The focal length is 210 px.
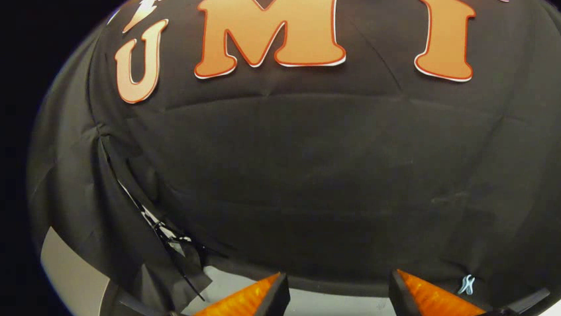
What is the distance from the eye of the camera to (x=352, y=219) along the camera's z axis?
59.8cm

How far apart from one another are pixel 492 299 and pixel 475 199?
0.770 meters

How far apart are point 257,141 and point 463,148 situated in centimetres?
56.3

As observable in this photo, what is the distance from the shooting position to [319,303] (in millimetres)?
682

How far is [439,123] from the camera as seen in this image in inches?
16.54

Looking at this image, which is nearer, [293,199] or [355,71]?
[355,71]

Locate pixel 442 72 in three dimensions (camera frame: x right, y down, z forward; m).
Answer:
(0.361, -0.263, 0.366)

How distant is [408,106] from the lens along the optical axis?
0.433 m

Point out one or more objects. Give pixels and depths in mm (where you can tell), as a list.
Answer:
- dark cable [161,237]
- black cloth wall [340,164]: 543 mm

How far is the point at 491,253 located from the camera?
0.442m

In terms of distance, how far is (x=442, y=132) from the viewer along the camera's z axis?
42.5 cm

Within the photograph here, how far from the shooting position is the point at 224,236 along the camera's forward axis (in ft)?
2.632

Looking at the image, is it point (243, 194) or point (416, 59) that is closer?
point (416, 59)

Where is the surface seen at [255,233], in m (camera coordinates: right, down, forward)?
(-0.102, 0.309, 0.738)

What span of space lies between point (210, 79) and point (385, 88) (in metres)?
0.447

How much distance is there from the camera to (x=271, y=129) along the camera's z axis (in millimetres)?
552

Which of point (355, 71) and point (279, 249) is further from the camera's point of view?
point (279, 249)

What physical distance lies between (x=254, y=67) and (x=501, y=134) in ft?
2.327
